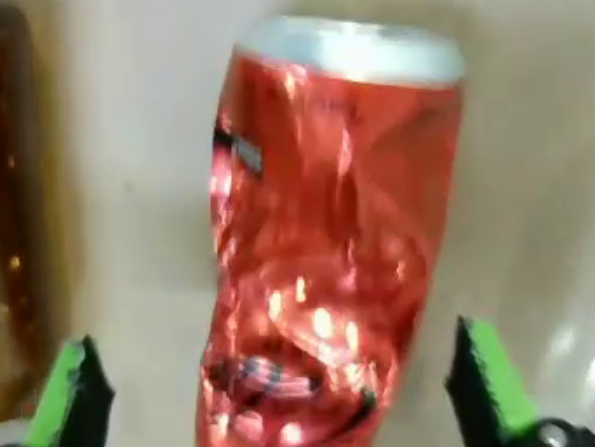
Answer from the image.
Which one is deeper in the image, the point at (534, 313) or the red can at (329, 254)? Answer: the point at (534, 313)
